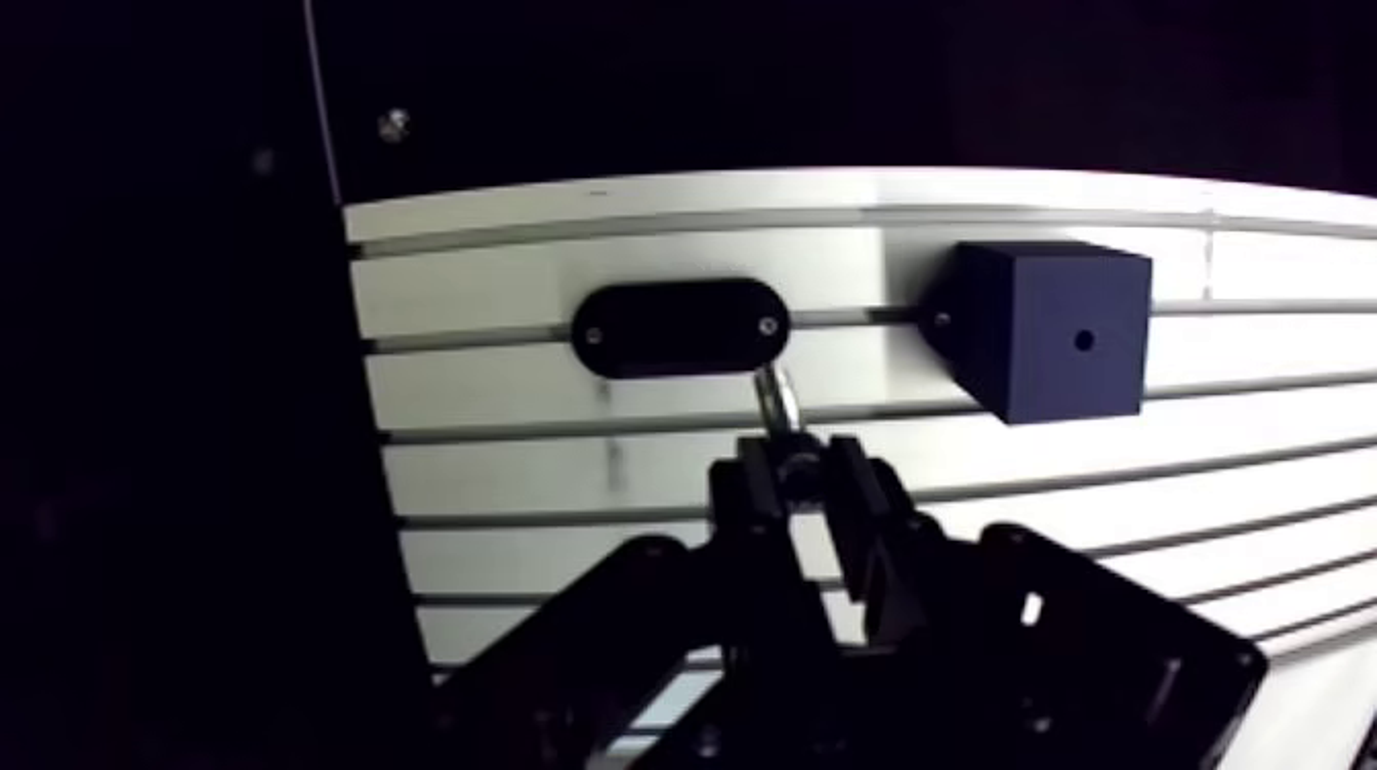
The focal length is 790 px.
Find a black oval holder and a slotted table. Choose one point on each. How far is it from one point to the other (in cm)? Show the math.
Black oval holder: pixel (679, 328), depth ≈ 36.9 cm
Slotted table: pixel (515, 472), depth ≈ 40.5 cm
Difference across the image ≈ 11.0 cm
Depth difference = 40.5 - 36.9 = 3.6 cm
Distance = sqrt(difference across the image^2 + depth difference^2) = sqrt(11.0^2 + 3.6^2) = 11.6 cm
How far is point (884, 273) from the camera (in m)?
0.37
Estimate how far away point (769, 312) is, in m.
0.37
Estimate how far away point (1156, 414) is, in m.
0.39
